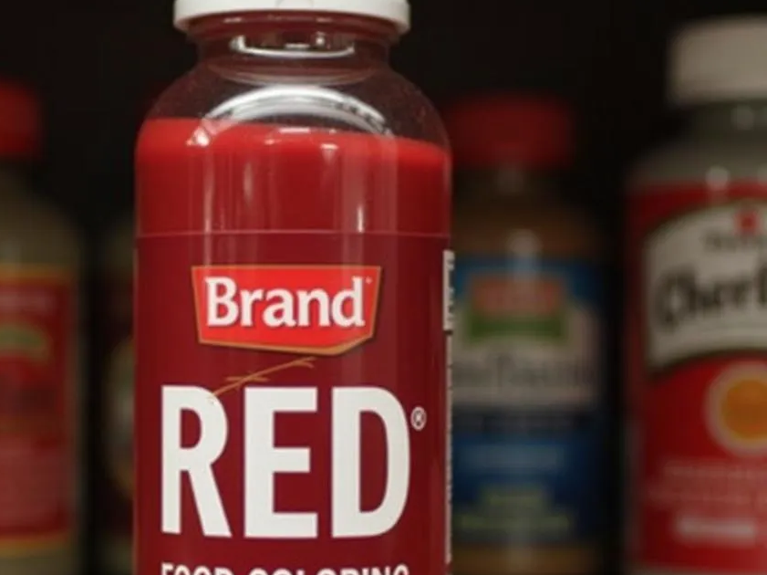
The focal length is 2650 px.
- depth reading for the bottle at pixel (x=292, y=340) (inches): 17
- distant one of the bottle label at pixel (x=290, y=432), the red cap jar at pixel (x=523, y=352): red cap jar
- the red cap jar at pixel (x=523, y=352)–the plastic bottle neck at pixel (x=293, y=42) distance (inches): 6
